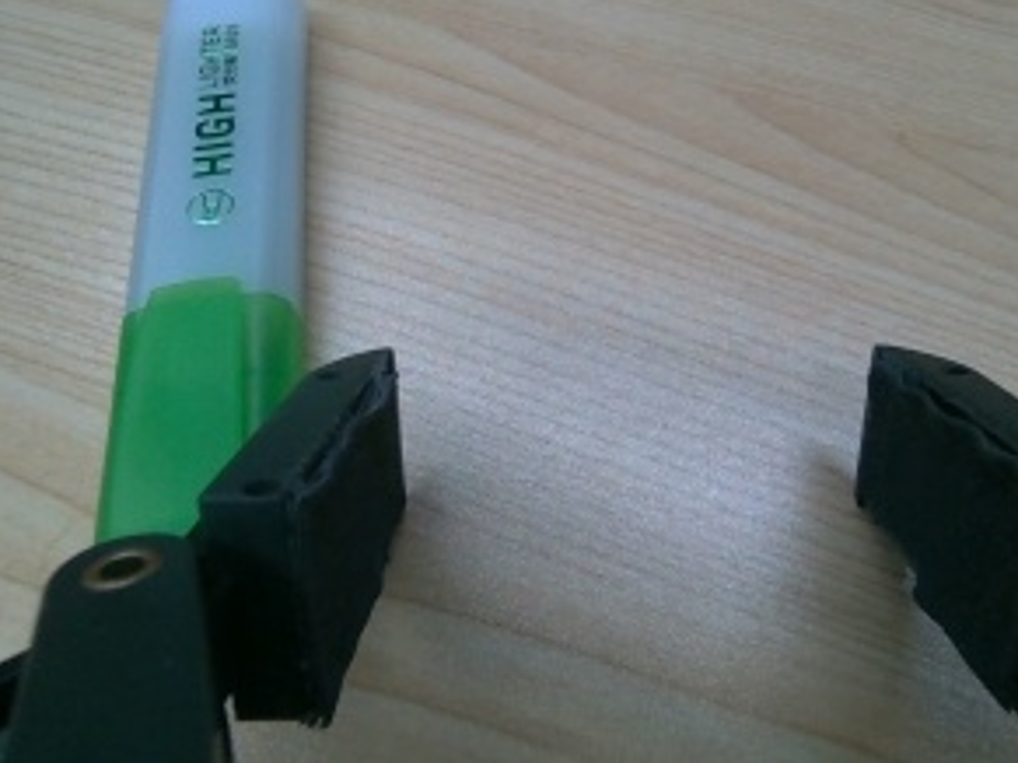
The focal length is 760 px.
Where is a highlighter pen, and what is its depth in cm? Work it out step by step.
Position in the image: (215, 323)
Opposite edges: (138, 246), (301, 266)
Span in pixels = √((301 − 138)² + (266 − 246)²) = 164 px
Real span ≈ 2.4 cm
Distance = focal length × real span ÷ span in pixels = 760 × 2.4 ÷ 164 = 11.1 cm
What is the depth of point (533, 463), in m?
0.11
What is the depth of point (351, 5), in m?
0.17
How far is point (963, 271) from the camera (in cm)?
12.9
